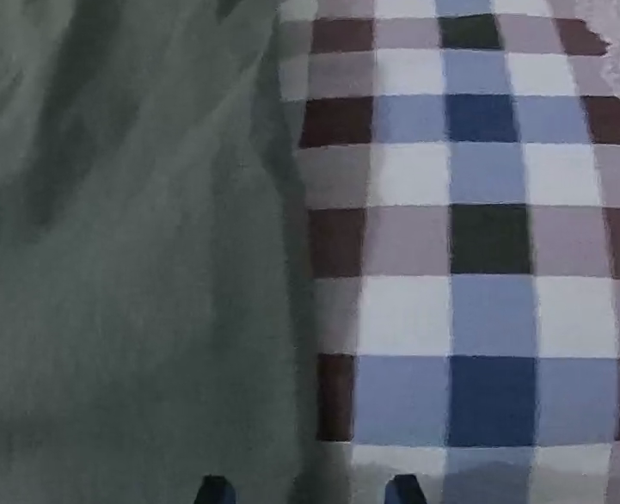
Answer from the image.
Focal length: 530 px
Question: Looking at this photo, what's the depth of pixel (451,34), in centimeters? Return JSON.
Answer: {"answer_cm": 19.3}

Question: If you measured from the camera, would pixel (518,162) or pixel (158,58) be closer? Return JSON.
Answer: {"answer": "pixel (518,162)"}

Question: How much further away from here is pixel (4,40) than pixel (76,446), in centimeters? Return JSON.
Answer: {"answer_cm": 9.1}

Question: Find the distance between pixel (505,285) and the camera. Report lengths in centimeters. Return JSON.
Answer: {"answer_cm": 14.1}

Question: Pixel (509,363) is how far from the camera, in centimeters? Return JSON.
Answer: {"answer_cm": 13.3}

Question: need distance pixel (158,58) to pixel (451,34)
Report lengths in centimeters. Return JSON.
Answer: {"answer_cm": 12.2}

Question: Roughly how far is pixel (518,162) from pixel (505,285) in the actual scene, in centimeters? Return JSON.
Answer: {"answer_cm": 4.3}

